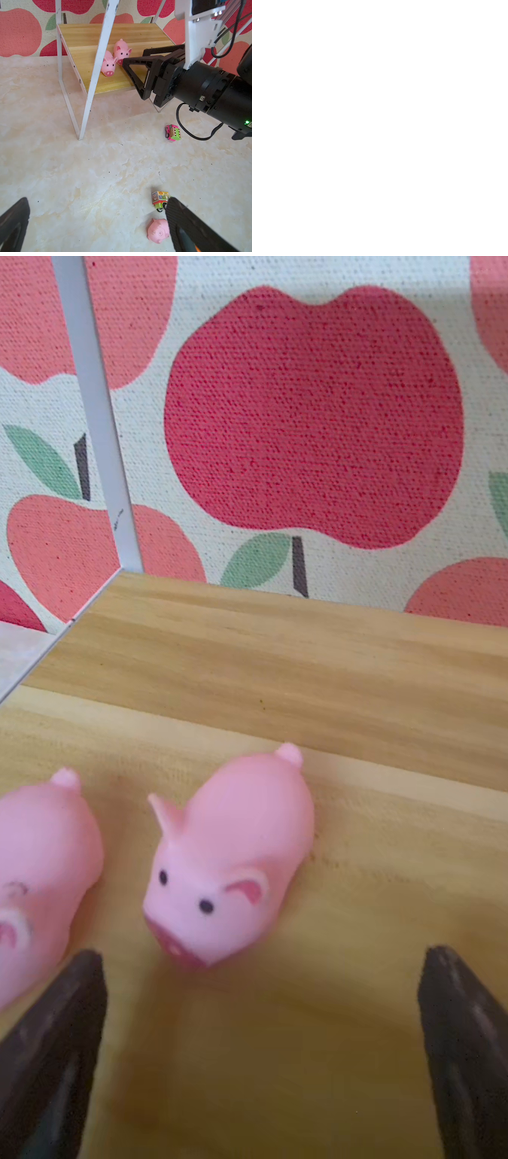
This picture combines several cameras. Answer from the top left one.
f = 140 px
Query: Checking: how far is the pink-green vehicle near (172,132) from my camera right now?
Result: Around 439 mm.
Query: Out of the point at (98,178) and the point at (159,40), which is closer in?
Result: The point at (98,178).
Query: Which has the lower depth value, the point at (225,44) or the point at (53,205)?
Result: The point at (53,205).
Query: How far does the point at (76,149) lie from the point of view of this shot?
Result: Around 338 mm.
